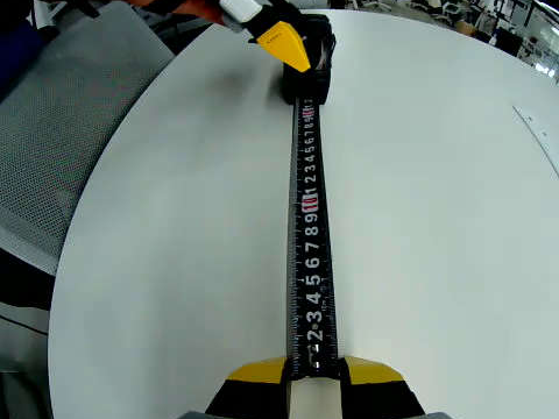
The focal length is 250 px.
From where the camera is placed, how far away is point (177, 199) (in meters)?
0.188

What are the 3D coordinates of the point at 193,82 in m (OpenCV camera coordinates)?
(-0.122, -0.180, 0.300)

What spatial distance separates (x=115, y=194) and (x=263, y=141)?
0.152 m

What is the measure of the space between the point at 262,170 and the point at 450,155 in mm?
166

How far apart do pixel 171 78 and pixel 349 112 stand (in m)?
0.285

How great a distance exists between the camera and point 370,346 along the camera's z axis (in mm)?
116

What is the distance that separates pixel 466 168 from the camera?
173 mm

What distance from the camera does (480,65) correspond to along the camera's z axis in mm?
308

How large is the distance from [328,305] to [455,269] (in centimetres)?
9.4

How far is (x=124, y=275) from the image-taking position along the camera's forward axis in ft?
0.525

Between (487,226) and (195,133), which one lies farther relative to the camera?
(195,133)

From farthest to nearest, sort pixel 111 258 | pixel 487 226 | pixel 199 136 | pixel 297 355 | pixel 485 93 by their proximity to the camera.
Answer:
pixel 485 93
pixel 199 136
pixel 111 258
pixel 487 226
pixel 297 355

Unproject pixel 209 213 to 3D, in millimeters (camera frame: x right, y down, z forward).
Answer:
(-51, 2, 176)

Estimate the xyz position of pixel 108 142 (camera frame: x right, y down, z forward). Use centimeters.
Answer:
(-22.5, -9.5, 26.1)

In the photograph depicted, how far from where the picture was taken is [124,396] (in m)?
0.111

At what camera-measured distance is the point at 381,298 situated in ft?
0.426

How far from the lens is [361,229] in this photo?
6.09 inches

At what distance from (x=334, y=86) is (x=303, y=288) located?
0.222 meters

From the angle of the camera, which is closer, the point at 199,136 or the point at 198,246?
the point at 198,246

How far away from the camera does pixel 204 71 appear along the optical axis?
314mm

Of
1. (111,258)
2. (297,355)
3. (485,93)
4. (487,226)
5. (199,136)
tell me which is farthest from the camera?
(485,93)

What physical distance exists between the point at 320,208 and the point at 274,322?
0.241 feet

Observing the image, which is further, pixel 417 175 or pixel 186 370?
pixel 417 175
